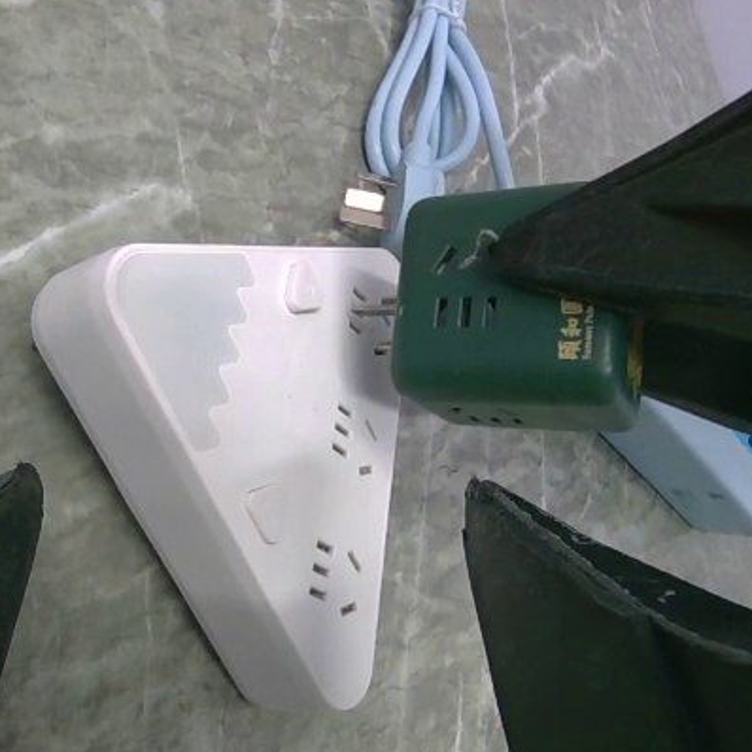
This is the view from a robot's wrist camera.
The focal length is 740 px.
Query: If the image gets a direction arrow showing which way the green plug located at [494, 352] must move to reach the gripper, does it point left or right?
Result: Left.
Query: Would a gripper moving from the green plug located at [494, 352] to the power strip located at [220, 371] need to go rightward in the frame?
Result: No.
Query: Rotate the picture 90 degrees clockwise: which edge, bottom or top, is the power strip located at [220, 371] now closer to?
Result: Top.
